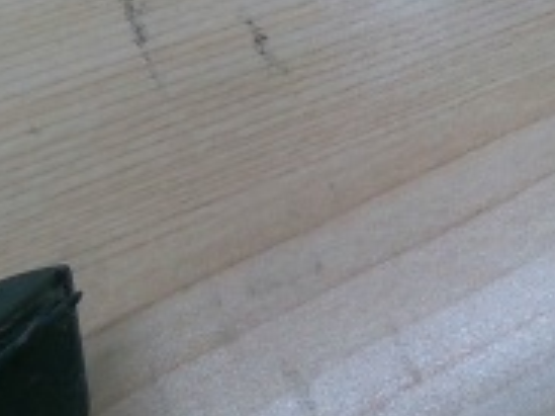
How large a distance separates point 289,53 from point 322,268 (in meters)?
0.046

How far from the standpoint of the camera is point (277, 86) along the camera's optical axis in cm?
12.3

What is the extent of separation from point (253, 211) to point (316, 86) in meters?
0.028

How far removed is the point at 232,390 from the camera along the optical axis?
0.314 ft

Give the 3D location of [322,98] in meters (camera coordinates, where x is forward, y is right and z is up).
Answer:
(0.121, 0.009, 0.020)

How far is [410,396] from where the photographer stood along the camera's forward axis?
93 millimetres

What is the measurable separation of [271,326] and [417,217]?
0.030 metres

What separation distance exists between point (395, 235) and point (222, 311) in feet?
0.099

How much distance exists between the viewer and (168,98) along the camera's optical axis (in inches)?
4.88

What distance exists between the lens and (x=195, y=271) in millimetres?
106

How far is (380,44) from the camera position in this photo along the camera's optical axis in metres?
0.127

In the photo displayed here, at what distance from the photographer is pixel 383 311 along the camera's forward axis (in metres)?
0.099

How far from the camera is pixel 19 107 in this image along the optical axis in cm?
12.5

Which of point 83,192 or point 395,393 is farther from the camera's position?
point 83,192

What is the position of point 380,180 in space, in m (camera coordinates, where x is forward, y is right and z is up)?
(0.112, 0.018, 0.005)

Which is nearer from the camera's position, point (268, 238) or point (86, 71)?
point (268, 238)

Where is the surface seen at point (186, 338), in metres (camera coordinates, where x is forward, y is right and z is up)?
(0.100, -0.014, -0.020)

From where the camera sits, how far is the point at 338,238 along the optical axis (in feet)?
0.349

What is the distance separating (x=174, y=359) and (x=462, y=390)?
0.043 meters

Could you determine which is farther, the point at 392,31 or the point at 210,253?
the point at 392,31

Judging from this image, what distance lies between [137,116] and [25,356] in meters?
0.061
